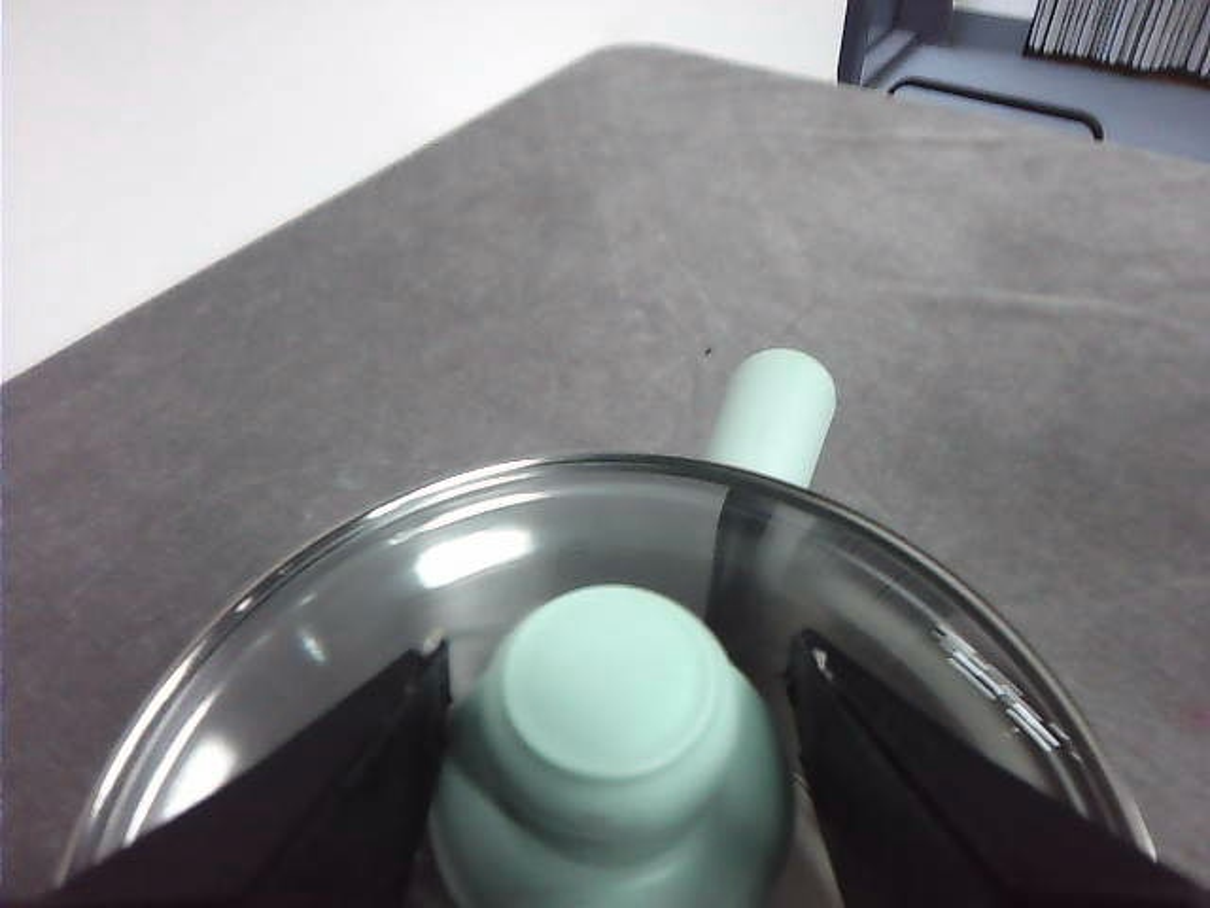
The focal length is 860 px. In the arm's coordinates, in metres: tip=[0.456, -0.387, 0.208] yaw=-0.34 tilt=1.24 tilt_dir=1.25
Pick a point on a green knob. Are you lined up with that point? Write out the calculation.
Green knob: pixel (613, 740)
Going straight down, the gripper lands at: (626, 661)
Offset right in the picture ≈ -0.001 m
Offset up in the picture ≈ -0.021 m
Picture right, in the arm's axes = (cos(yaw), sin(yaw)) = (cos(-0.34), sin(-0.34)) = (0.943, -0.333)
Picture up, in the arm's axes = (-sin(yaw), cos(yaw)) = (0.333, 0.943)
Move = offset right × picture right + offset up × picture up = -0.001 × (0.943, -0.333) + (-0.021) × (0.333, 0.943) = (-0.008, -0.019) m
New position = tip + move = (0.456, -0.387) + (-0.008, -0.019) = (0.448, -0.406) m
Length of the move = √((-0.008)² + (-0.019)²) = 0.021 m
Lined up (within 0.02 m)? 0.021 ≥ 0.02, so no
